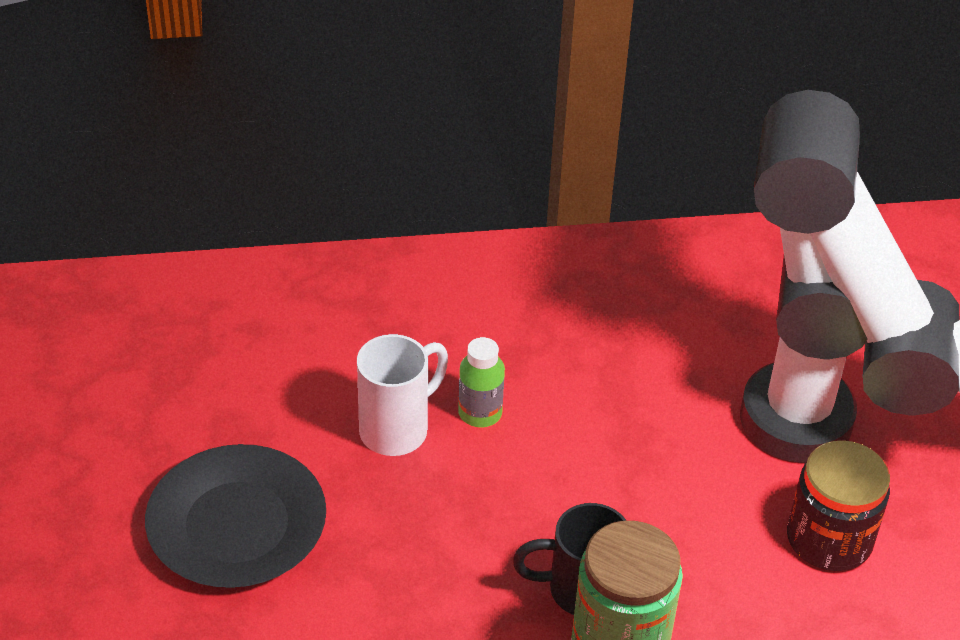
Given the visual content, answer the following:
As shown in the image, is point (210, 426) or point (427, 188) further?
point (427, 188)

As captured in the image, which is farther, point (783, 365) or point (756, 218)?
point (756, 218)

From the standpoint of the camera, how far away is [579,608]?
1.524 m

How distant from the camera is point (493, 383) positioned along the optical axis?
1742 millimetres

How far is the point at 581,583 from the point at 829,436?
1.216 feet

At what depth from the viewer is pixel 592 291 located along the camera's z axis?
1.925 metres

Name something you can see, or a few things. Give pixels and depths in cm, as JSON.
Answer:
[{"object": "jar", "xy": [839, 505], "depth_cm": 160.4}]

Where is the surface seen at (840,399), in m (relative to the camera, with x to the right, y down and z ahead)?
(0.361, 0.080, 1.778)

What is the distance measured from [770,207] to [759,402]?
0.949ft

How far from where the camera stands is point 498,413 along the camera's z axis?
1.783 meters

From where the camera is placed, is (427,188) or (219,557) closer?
(219,557)

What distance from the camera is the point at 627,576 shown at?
1478 mm

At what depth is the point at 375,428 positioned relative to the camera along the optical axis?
1.732 meters

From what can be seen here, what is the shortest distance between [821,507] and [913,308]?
19.9 cm

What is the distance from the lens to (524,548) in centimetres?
159.8

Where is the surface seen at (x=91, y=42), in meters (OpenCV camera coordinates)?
(-0.809, -0.578, 3.695)

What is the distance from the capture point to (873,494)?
5.274 feet

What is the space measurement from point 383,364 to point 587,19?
1154 mm
